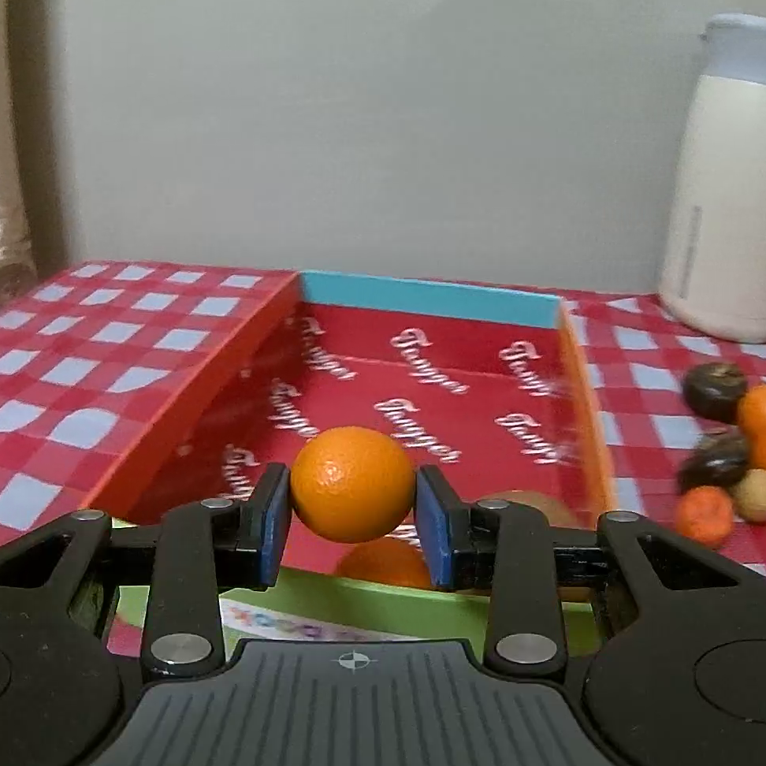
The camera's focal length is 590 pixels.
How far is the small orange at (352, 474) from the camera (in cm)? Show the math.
Physical size ≈ 2.8 cm
Edge pixels: (352, 426), (352, 542)
Size in the image = 542 − 426 = 116 px
Distance from the camera = focal length × physical size ÷ size in the image = 590 × 2.8 ÷ 116 = 14.2 cm
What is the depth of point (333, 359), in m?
0.38
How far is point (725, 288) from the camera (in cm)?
40.1
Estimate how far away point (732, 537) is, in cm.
22.4
